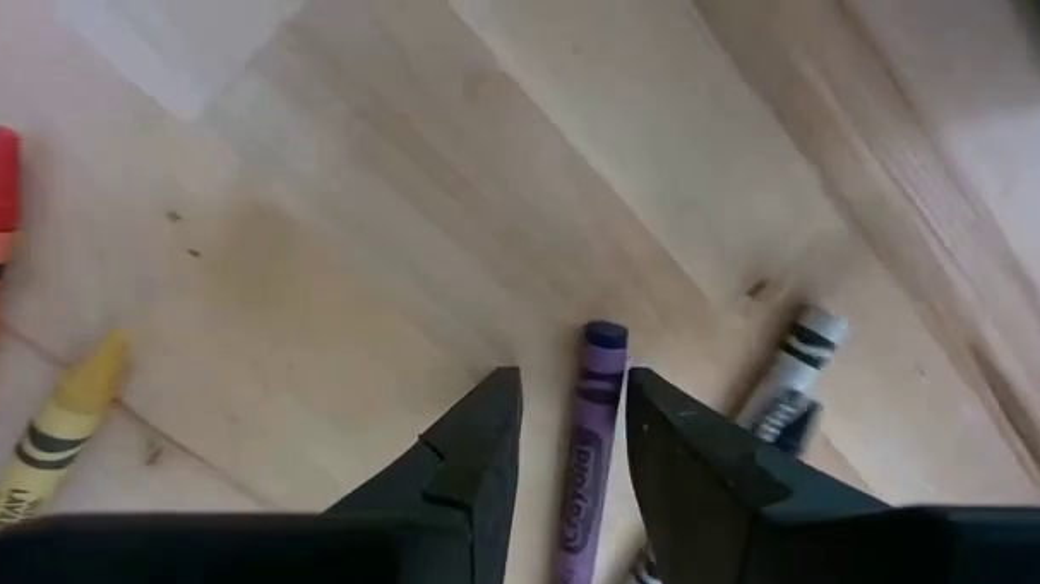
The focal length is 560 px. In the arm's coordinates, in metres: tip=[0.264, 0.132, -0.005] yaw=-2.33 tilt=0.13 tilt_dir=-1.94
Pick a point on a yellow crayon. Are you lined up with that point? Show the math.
Yellow crayon: at (57, 420)
Where the gripper would land: (582, 401)
Offset right in the image ≈ -0.090 m
Offset up in the image ≈ 0.006 m (measured in the arm's xy plane; from this camera angle, the point appears below the landing spot)
Image right, in the arm's axes = (cos(yaw), sin(yaw)) = (cos(-2.33), sin(-2.33)) = (-0.688, -0.725)
Image up, in the arm's axes = (-sin(yaw), cos(yaw)) = (0.725, -0.688)
Move = offset right · image right + offset up · image up = -0.090 · (-0.688, -0.725) + 0.006 · (0.725, -0.688) = (0.066, 0.061) m
Target = tip + move = (0.264, 0.132) + (0.066, 0.061) = (0.330, 0.193) m
Length of the move = √(0.066² + 0.061²) = 0.090 m
Lined up (within 0.02 m)? 0.090 ≥ 0.02, so no
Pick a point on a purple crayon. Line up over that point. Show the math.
Purple crayon: at (590, 439)
Where the gripper would land: (582, 401)
Offset right in the image ≈ 0.002 m
Offset up in the image ≈ -0.008 m
Image right, in the arm's axes = (cos(yaw), sin(yaw)) = (cos(-2.33), sin(-2.33)) = (-0.688, -0.725)
Image up, in the arm's axes = (-sin(yaw), cos(yaw)) = (0.725, -0.688)
Move = offset right · image right + offset up · image up = 0.002 · (-0.688, -0.725) + (-0.008) · (0.725, -0.688) = (-0.007, 0.004) m
Target = tip + move = (0.264, 0.132) + (-0.007, 0.004) = (0.257, 0.136) m
Length of the move = √((-0.007)² + 0.004²) = 0.008 m
Lined up before moving (within 0.02 m)? 0.008 < 0.02, so yes
